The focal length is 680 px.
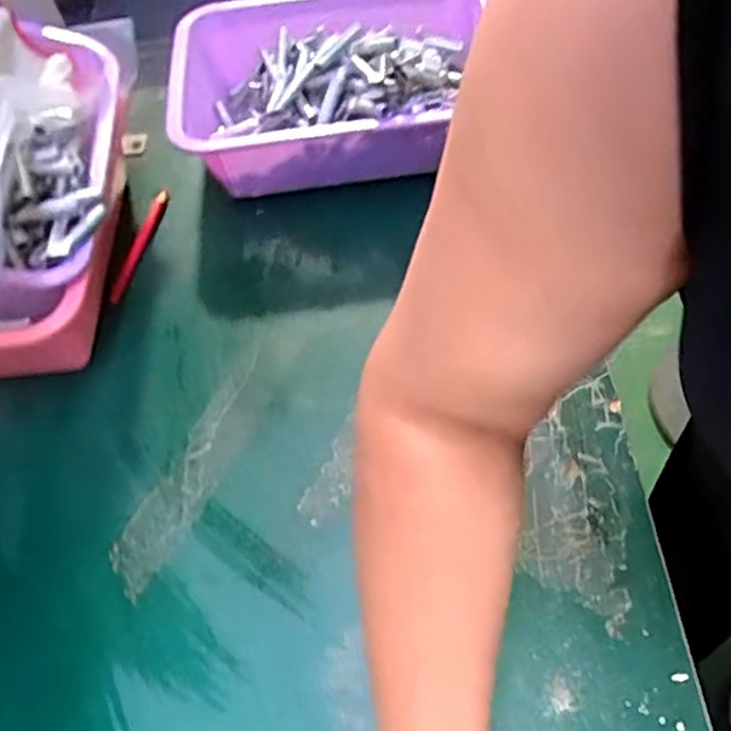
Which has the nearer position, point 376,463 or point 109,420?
point 376,463

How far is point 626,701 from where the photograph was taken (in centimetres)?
37.0

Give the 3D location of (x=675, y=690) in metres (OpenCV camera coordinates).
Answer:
(0.184, 0.193, 0.371)

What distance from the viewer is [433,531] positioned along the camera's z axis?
0.31 metres

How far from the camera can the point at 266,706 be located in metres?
0.40

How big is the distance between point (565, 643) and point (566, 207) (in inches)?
11.87

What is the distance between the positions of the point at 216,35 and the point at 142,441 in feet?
1.41

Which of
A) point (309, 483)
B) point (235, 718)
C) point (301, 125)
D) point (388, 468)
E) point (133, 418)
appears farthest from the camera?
point (301, 125)

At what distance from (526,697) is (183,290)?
1.406ft

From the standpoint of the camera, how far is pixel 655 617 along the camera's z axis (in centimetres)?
39.8

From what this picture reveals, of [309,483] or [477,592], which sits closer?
[477,592]

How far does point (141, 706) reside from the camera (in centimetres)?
40.9

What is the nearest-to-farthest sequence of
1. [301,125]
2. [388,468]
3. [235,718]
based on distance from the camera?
[388,468] < [235,718] < [301,125]

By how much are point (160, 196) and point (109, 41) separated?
12.4 cm

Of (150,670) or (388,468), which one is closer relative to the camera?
(388,468)

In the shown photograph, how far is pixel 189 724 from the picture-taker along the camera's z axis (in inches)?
15.75

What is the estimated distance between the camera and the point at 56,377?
56.3 centimetres

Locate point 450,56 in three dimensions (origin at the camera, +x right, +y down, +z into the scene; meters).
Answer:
(0.085, -0.294, 0.697)

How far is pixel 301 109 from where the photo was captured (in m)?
0.64

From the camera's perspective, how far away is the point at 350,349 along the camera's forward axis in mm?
560

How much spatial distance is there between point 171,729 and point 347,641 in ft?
0.38

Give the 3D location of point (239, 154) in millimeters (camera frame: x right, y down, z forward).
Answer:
(-101, -169, 600)

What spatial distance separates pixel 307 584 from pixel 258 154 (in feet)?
1.17
